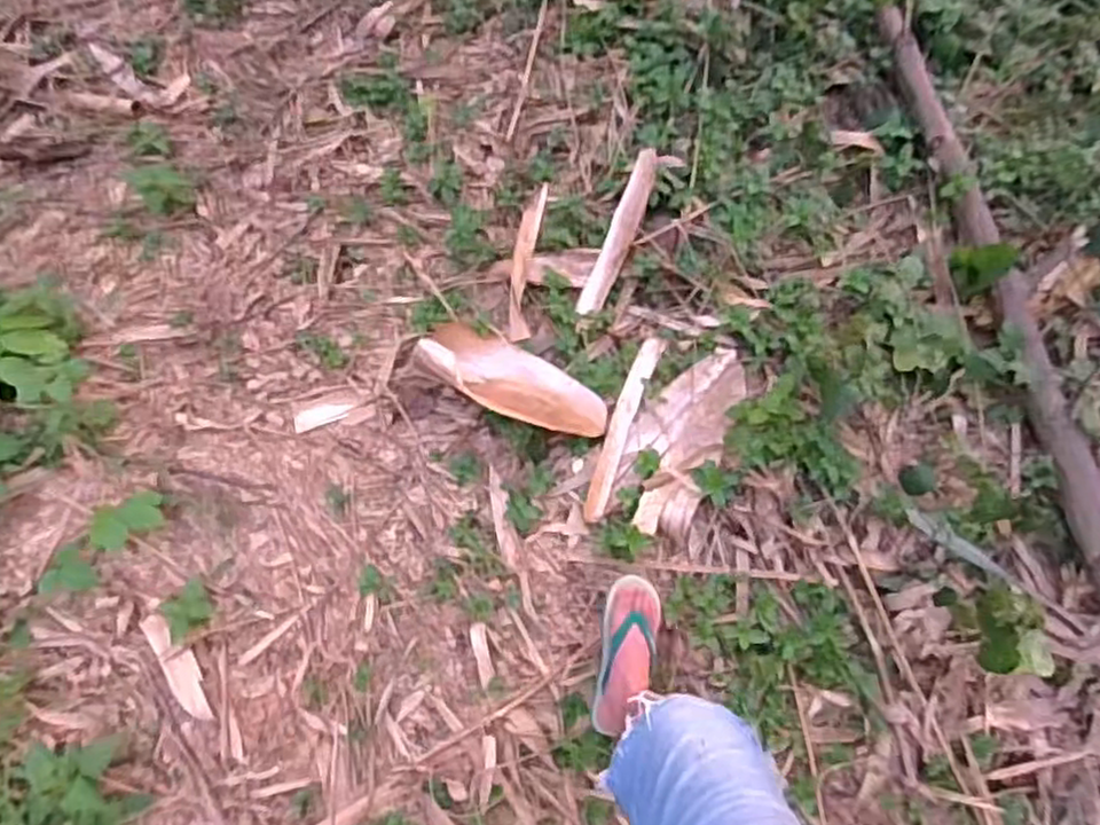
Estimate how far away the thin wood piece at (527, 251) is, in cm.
166.5
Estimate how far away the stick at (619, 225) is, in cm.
166.9
